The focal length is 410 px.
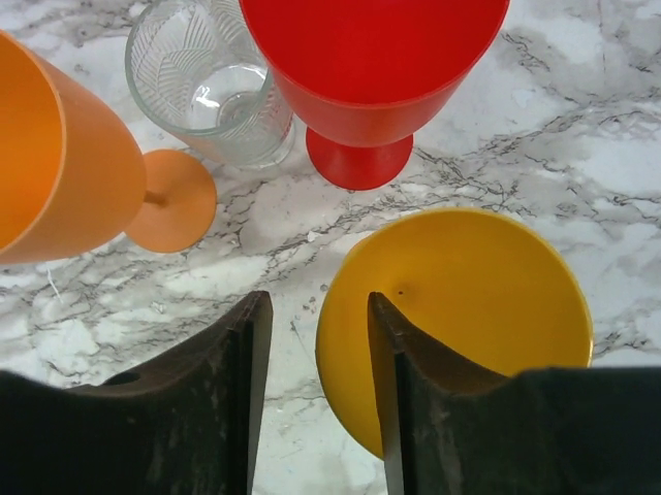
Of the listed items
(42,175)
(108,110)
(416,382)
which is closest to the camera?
(416,382)

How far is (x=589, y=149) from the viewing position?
0.28 meters

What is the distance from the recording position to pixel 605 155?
0.929ft

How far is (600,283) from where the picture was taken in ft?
0.93

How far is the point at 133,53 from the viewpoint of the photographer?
17.7 cm

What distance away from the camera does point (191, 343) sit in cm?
9.5

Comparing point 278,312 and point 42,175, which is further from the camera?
point 278,312

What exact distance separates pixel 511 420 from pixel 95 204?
0.516 ft

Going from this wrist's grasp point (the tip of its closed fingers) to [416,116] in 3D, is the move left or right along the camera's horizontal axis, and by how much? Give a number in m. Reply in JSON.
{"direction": "right", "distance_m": 0.035}

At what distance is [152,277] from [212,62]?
15.4 centimetres

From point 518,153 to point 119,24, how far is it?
1.000 ft

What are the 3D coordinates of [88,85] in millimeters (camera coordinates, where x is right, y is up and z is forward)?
(-180, 122, 294)

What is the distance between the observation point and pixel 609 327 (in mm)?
283

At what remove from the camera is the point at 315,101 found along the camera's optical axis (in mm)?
126

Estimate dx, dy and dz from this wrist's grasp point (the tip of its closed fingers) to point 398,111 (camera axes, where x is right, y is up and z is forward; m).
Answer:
(0.026, 0.063, -0.022)

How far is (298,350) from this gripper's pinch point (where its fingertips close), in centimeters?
15.0

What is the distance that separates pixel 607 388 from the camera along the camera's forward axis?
32 mm

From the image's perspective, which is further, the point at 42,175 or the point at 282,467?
the point at 282,467

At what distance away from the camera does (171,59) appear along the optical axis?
0.20 m

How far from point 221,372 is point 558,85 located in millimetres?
307

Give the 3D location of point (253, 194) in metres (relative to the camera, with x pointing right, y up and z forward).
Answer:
(-0.057, 0.040, 0.291)

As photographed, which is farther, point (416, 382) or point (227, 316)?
point (227, 316)

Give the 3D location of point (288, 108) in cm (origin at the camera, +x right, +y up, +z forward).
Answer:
(-2.4, 7.6, 21.6)

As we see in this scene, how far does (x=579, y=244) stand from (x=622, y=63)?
0.13m

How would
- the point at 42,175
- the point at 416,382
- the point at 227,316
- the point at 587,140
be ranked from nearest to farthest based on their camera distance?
1. the point at 416,382
2. the point at 227,316
3. the point at 42,175
4. the point at 587,140

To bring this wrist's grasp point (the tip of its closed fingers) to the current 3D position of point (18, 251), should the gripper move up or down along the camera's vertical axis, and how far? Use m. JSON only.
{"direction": "up", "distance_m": 0.019}

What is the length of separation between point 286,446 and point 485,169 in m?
0.24
